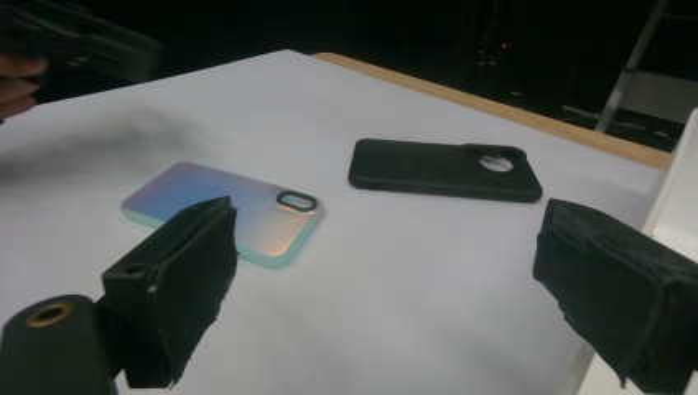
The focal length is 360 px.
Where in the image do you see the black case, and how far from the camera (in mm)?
[445,168], 319 mm

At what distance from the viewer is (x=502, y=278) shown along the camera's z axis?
0.233 m

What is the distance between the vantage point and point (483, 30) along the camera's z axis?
1.816 meters

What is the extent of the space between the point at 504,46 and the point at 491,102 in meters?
1.659

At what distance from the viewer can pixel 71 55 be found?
0.824 ft

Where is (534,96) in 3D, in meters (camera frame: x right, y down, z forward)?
(0.931, -0.504, 1.783)

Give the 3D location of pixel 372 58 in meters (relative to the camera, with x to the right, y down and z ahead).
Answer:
(0.112, -0.632, 1.630)

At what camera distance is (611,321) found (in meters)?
0.068

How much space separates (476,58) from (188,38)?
1.259 meters

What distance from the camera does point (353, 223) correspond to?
276 millimetres

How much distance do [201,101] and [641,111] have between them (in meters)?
1.634

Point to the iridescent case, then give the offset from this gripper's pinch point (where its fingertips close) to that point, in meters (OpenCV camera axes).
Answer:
(257, 216), offset (-0.078, 0.008, 0.162)

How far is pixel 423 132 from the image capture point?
399 mm

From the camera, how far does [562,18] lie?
1.522 metres

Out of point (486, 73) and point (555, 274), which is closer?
point (555, 274)

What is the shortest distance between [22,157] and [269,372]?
34.3cm

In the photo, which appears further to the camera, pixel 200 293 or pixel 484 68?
pixel 484 68

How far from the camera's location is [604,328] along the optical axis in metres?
0.070
